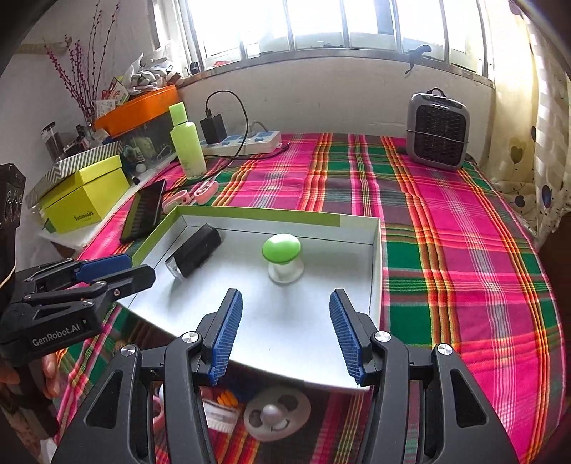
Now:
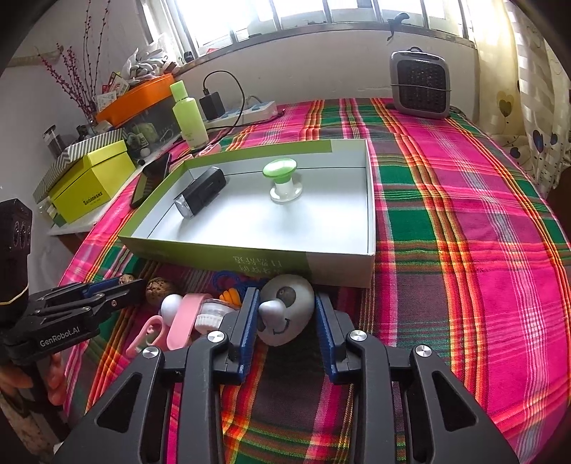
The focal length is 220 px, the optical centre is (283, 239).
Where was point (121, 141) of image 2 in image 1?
[117, 156]
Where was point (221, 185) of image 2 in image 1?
[216, 245]
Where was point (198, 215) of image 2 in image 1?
[189, 279]
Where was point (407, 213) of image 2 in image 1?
[408, 311]
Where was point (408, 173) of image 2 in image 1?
[416, 254]
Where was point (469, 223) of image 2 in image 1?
[468, 320]
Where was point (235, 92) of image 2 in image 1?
[239, 115]
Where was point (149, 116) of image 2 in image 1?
[147, 130]
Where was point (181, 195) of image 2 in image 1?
[173, 256]
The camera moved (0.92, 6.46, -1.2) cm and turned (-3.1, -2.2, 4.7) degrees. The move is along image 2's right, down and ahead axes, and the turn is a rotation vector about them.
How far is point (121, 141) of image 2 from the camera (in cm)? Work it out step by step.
Same point in image 1: (117, 156)
Lens distortion: too large to triangulate
Depth ≈ 42.1 cm
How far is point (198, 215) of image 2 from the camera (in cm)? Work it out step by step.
Same point in image 1: (189, 279)
Lens distortion: too large to triangulate
Depth ≈ 23.2 cm
